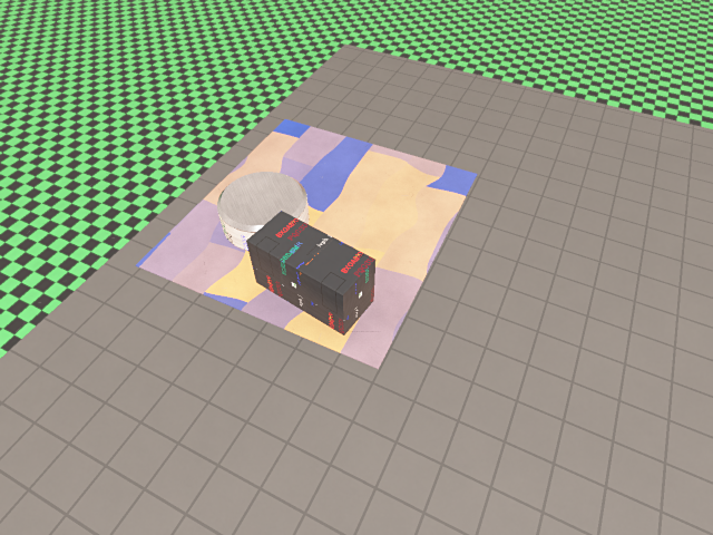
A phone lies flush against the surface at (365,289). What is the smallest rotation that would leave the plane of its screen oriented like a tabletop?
90°

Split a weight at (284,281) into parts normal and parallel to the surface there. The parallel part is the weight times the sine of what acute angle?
90°

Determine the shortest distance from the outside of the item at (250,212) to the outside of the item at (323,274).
0.2 inches

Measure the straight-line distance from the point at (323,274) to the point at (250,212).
4.7 inches

